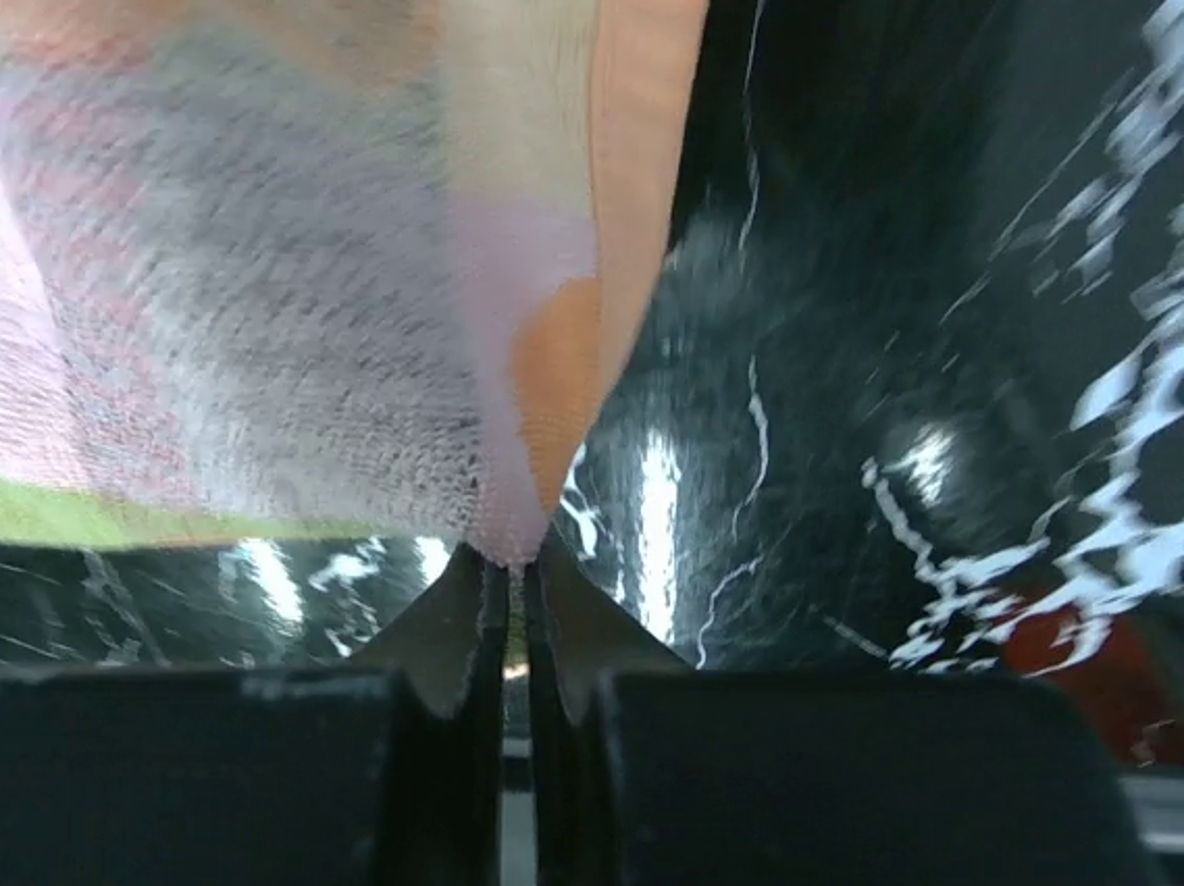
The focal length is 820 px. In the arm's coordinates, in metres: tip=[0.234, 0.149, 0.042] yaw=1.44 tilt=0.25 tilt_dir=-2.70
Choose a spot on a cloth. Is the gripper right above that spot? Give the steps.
Cloth: at (261, 215)
Where the gripper would land: (542, 400)
Offset right in the picture ≈ -0.048 m
Offset up in the picture ≈ 0.048 m
Picture right, in the arm's axes = (cos(yaw), sin(yaw)) = (cos(1.44), sin(1.44)) = (0.130, 0.991)
Picture up, in the arm's axes = (-sin(yaw), cos(yaw)) = (-0.991, 0.130)
Move = offset right * picture right + offset up * picture up = -0.048 * (0.130, 0.991) + 0.048 * (-0.991, 0.130) = (-0.054, -0.041) m
Target = tip + move = (0.234, 0.149) + (-0.054, -0.041) = (0.180, 0.108) m
Length of the move = sqrt((-0.054)^2 + (-0.041)^2) = 0.068 m
Lined up (within 0.02 m)? 0.068 >= 0.02, so no
